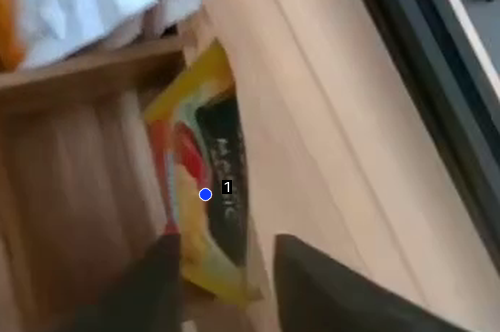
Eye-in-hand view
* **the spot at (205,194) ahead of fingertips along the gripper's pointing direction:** 0.018m
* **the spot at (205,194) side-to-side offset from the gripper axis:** left by 0.005m
